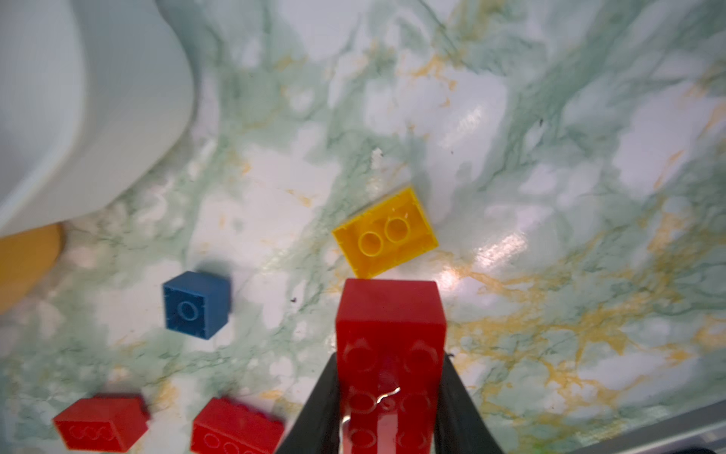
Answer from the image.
Question: Printing this photo line by line beginning at the top, would the yellow brick at <384, 237> start printing earlier than the long red lego at <391, 319>?
A) no
B) yes
Answer: B

Question: Approaching the blue brick at <197, 294> to sweep it over to the yellow brick at <384, 237>: come at it from the left or right, in camera terms?
A) right
B) left
Answer: B

Question: Which of the yellow brick at <384, 237> or the blue brick at <197, 294> does not have the other one to its right, from the camera's view?
A) the yellow brick
B) the blue brick
Answer: A

Question: If a gradient fades the image to black at its bottom edge, which of the long red lego at <391, 319> or the yellow brick at <384, 237> would be dimmed more?
A) the yellow brick
B) the long red lego
Answer: B

